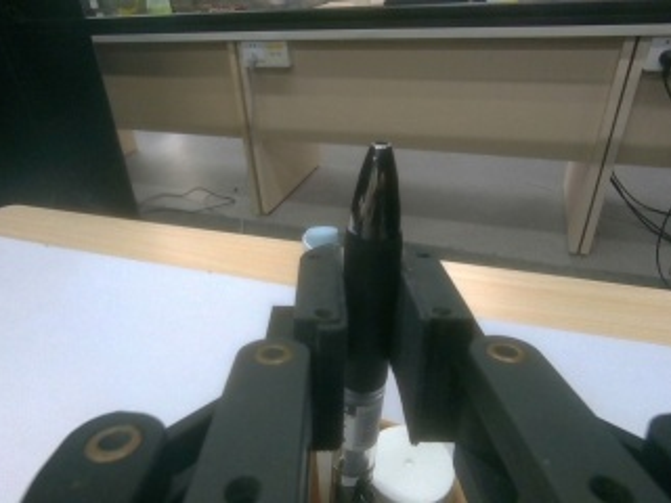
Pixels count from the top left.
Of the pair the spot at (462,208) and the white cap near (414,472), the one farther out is the spot at (462,208).
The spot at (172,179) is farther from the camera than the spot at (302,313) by 2.215 meters.
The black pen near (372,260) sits 0.088 meters from the camera.
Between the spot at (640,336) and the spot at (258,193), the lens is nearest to the spot at (640,336).
